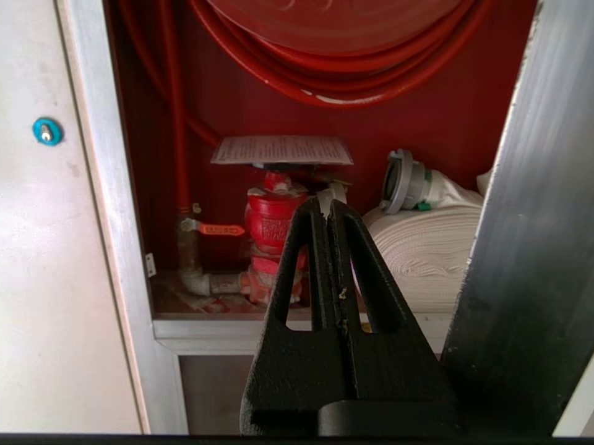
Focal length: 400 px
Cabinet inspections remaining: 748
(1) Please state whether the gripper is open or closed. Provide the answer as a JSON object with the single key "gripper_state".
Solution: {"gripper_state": "closed"}
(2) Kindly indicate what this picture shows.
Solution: The picture shows a black gripper in front of an open fire hose cabinet containing hoses, a red valve and piping.
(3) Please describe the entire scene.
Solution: The photograph shows the red interior of a fire hose cabinet with a metal frame, seen from behind a black gripper. A red hose is coiled at the top, while a red valve, a pipe with an orange-red lever handle and a printed card are visible below it. A rolled white hose with a grey metal coupling rests on the right side.
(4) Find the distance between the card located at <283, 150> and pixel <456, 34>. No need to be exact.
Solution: 27 centimetres
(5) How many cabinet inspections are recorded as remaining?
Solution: There are 748 cabinet inspections remaining.
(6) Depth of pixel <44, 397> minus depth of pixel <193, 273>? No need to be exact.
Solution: 31 centimetres
